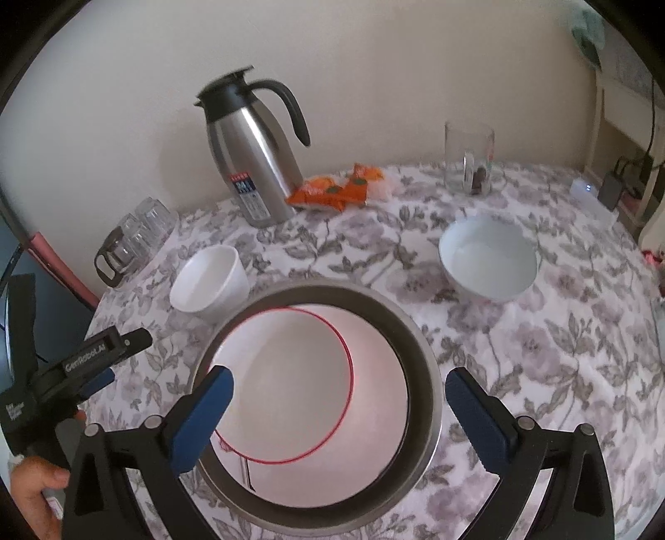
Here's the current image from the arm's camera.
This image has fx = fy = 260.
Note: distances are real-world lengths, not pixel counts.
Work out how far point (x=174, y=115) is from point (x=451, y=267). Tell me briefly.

They're about 63 centimeters apart.

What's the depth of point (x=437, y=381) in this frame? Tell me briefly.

The depth is 17 centimeters.

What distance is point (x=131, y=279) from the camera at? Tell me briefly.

Roughly 48 centimeters from the viewpoint.

